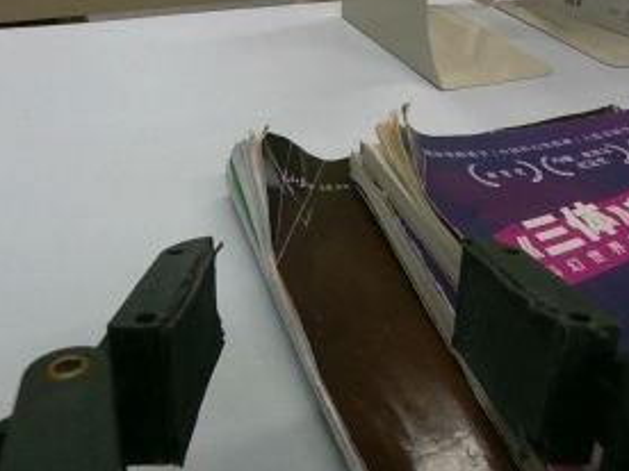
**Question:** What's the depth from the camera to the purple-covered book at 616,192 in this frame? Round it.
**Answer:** 18 cm.

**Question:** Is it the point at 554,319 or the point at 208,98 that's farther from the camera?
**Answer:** The point at 208,98.

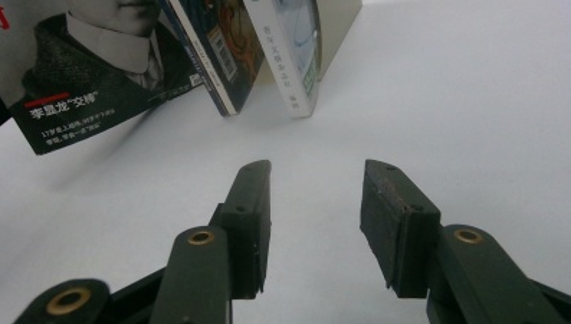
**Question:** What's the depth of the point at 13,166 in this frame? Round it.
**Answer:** 35 cm.

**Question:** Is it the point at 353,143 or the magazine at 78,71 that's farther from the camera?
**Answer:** The magazine at 78,71.

